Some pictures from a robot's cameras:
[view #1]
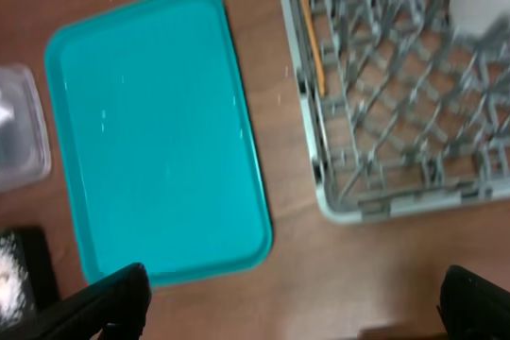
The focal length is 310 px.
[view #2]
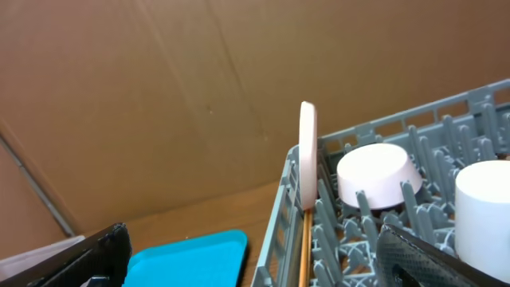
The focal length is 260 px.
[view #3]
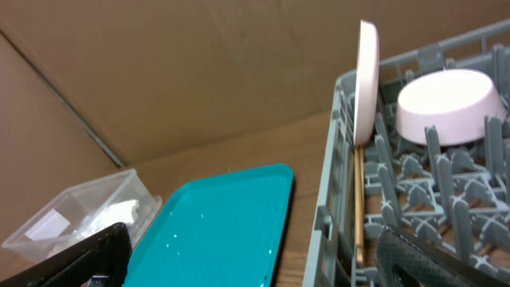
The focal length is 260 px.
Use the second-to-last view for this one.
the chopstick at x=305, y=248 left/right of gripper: Right.
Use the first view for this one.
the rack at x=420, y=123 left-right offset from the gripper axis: 0.157 m to the right.
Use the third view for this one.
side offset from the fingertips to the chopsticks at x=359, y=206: 0.127 m to the right.
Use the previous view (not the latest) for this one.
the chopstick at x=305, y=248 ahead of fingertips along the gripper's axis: 0.192 m.
